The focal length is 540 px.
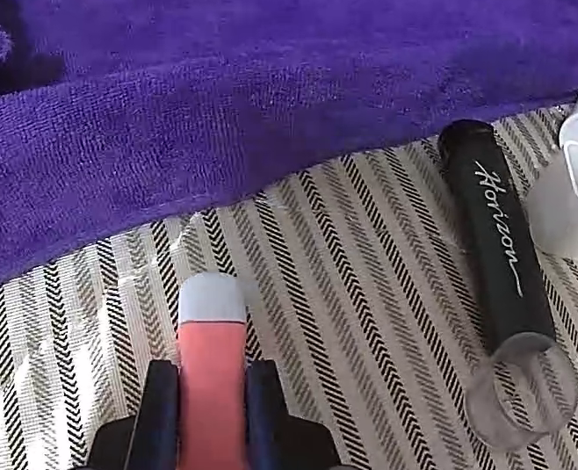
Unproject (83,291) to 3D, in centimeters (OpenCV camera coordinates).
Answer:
(-5.3, 1.5, 13.3)

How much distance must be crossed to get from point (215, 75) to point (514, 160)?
0.375ft

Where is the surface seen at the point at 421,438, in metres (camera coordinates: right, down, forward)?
(0.034, 0.050, 0.126)

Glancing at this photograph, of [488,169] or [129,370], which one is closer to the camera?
[129,370]

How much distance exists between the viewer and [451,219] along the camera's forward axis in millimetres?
163

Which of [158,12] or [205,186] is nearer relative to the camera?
[205,186]

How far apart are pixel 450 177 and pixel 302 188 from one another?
0.160ft

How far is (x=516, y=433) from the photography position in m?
0.13

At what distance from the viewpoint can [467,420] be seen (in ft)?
0.42

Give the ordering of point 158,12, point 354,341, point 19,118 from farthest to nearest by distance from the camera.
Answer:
point 158,12 > point 354,341 > point 19,118

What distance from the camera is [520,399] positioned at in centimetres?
13.4

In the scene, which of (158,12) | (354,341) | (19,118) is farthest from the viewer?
(158,12)

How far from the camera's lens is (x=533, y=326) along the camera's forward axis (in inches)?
5.25

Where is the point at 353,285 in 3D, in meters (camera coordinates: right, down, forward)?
(0.018, 0.014, 0.146)

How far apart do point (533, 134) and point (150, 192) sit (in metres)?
0.15

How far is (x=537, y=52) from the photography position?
16.7 centimetres

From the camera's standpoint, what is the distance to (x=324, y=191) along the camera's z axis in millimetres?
161

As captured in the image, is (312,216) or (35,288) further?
(312,216)

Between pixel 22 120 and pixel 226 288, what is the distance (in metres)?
0.07

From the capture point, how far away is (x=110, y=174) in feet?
0.44

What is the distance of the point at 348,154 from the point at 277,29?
2.50 inches

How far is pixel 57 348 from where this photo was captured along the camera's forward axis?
12.4 centimetres

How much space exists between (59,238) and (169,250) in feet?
0.10
